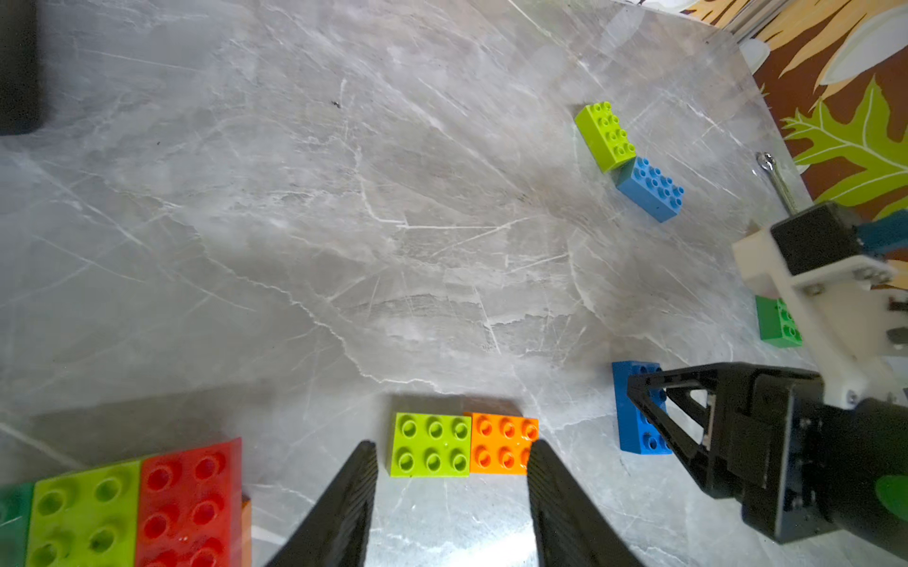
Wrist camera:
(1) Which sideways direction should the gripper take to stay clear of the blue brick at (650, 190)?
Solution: left
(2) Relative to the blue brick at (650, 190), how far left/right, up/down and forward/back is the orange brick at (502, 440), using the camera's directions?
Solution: 6.5 inches to the left, 7.1 inches down, 4.5 inches back
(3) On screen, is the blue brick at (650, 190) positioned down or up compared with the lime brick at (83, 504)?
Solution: up
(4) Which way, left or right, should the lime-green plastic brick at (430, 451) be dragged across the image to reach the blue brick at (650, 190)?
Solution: right
